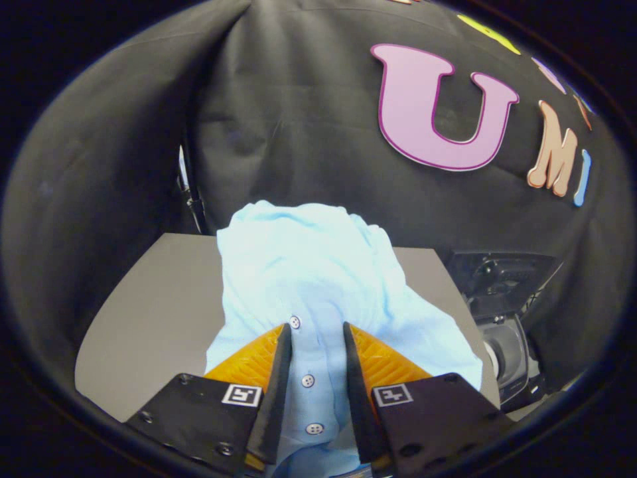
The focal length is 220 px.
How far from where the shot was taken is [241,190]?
0.423 meters

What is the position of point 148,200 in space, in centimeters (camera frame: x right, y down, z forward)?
(-28.8, -7.8, 28.2)

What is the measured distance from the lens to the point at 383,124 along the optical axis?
0.330 m

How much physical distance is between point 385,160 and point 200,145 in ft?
1.208

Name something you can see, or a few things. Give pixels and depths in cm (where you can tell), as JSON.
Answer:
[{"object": "grey counter", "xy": [158, 305], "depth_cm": 17.8}, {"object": "washing machine", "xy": [507, 344]}, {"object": "light blue shirt", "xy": [305, 265]}]

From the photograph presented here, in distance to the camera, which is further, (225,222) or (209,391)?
(225,222)

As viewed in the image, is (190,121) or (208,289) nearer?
(208,289)

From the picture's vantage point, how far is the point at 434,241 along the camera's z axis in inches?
19.65

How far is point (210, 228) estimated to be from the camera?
0.472 metres

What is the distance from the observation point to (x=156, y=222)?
0.312 meters

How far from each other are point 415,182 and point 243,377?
0.447m

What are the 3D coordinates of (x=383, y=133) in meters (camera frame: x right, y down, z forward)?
(0.117, -0.222, 0.342)

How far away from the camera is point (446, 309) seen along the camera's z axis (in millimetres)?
184

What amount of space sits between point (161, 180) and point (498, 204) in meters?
0.725

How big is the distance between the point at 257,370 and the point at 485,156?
0.524 m

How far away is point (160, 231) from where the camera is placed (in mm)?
326

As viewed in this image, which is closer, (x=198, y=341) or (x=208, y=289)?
(x=198, y=341)

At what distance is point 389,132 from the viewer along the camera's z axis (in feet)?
1.110
